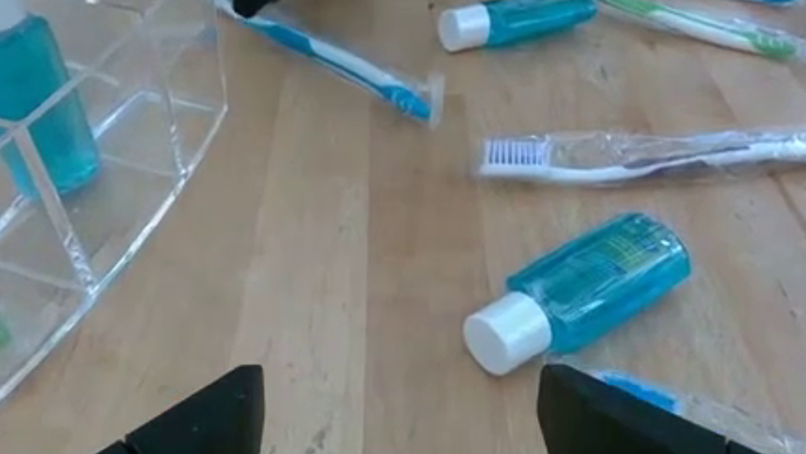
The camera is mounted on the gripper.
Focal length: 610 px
the white cap @ <507, 328> span across: 1 inch
the small blue bottle @ <592, 281> camera distance: 8 inches
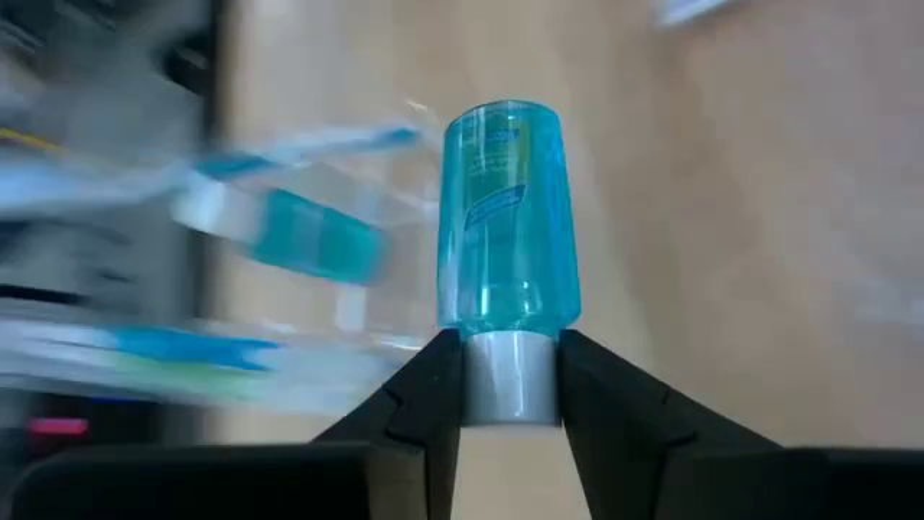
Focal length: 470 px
the small blue bottle @ <508, 283> camera distance: 4 inches
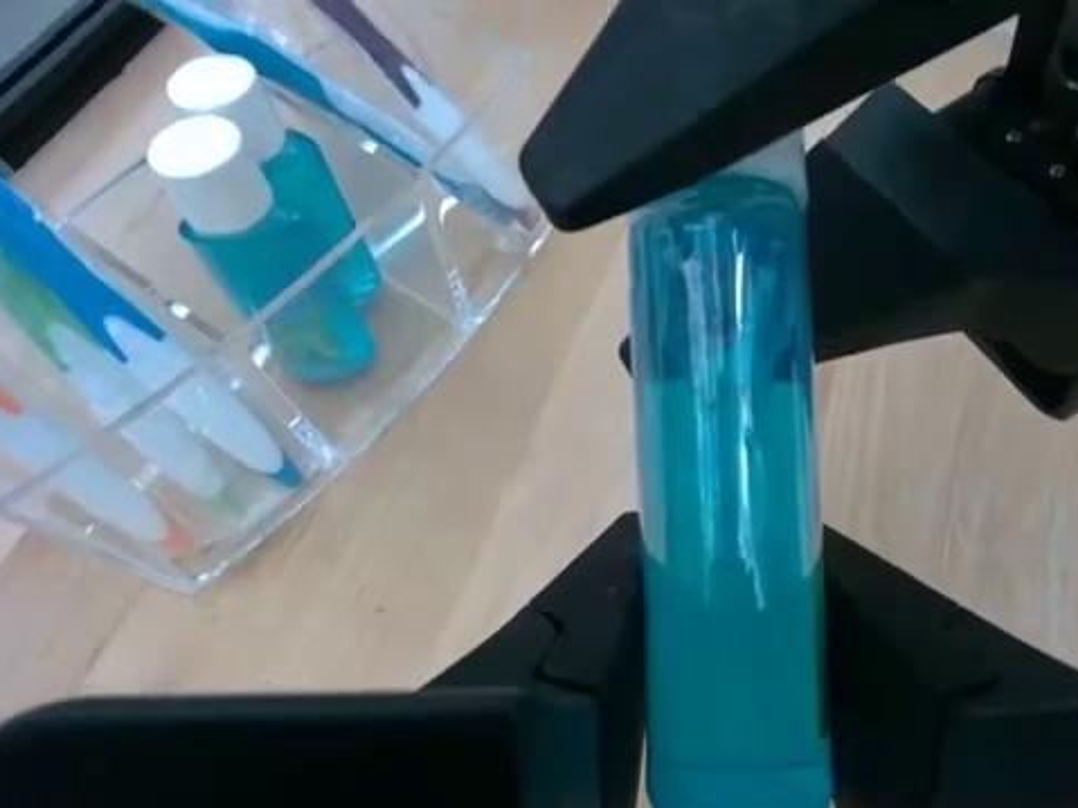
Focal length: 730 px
the small teal-filled bottle @ <262, 244> camera distance: 8 inches
